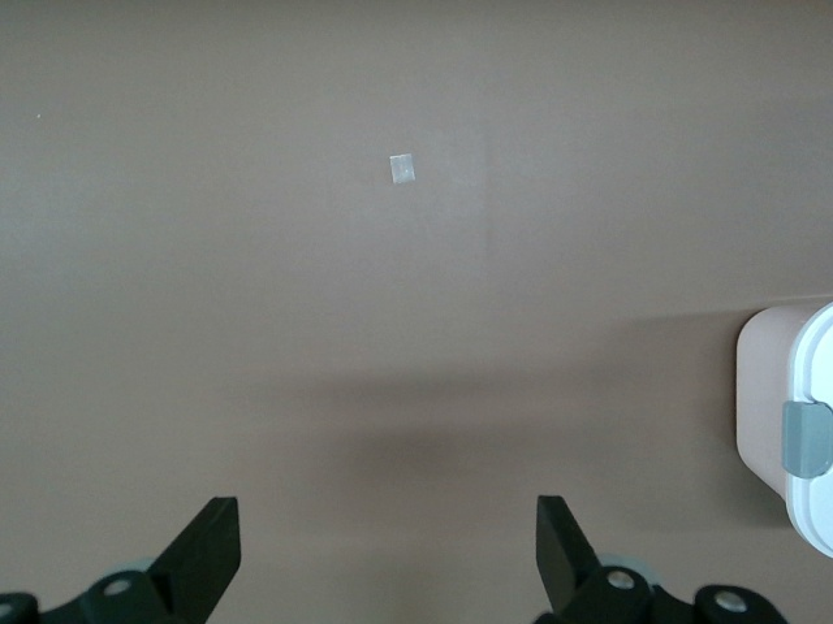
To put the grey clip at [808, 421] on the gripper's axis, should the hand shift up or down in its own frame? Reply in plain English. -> To aim directly at the grey clip at [808, 421], the end effector must shift, in its own frame, down.
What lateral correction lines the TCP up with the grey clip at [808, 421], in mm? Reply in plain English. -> For the fingers to line up with the grey clip at [808, 421], the hand should shift 333 millimeters right.
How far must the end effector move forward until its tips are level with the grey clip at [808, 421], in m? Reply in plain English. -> Depth-wise, along the approach, the grey clip at [808, 421] lies in front of the fingers by 0.249 meters.
